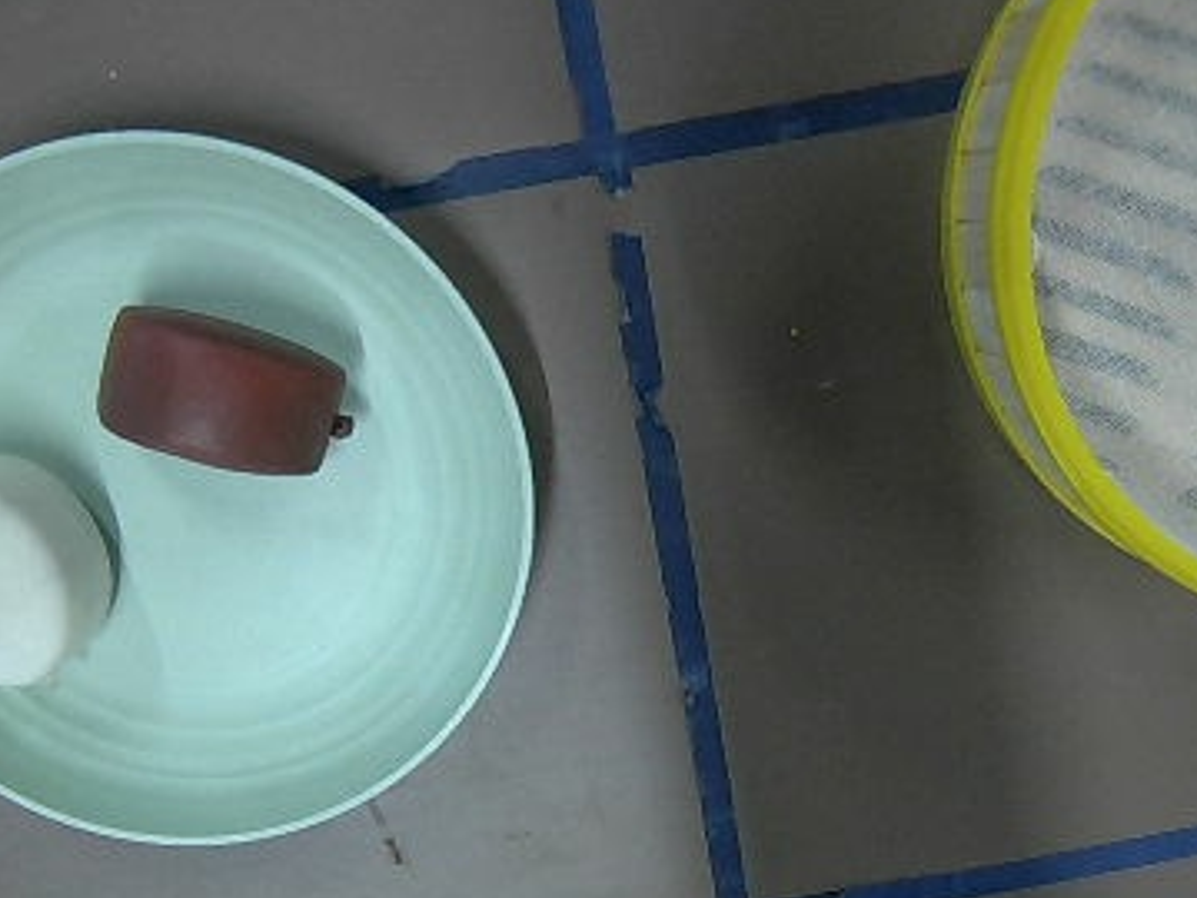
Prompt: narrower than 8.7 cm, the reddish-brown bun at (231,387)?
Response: Yep.

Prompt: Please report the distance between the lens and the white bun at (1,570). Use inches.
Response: 16.3 in.

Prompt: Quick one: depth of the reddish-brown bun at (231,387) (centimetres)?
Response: 40.1 cm.

